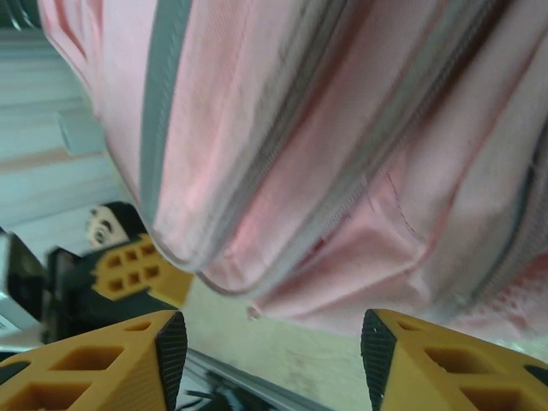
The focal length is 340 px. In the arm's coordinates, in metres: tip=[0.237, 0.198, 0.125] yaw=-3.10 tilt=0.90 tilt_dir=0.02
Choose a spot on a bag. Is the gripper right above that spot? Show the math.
Bag: at (261, 143)
Where the gripper would land: (397, 251)
Offset right in the image: about -0.034 m
Offset up in the image: about 0.040 m
Image right, in the arm's axes = (cos(yaw), sin(yaw)) = (cos(-3.10), sin(-3.10)) = (-0.999, -0.042)
Image up, in the arm's axes = (-sin(yaw), cos(yaw)) = (0.042, -0.999)
Move = offset right * image right + offset up * image up = -0.034 * (-0.999, -0.042) + 0.040 * (0.042, -0.999) = (0.036, -0.039) m
New position = tip + move = (0.237, 0.198) + (0.036, -0.039) = (0.273, 0.159) m
Distance to move = sqrt(0.036^2 + (-0.039)^2) = 0.053 m
Lined up (within 0.02 m)? 0.053 >= 0.02, so no
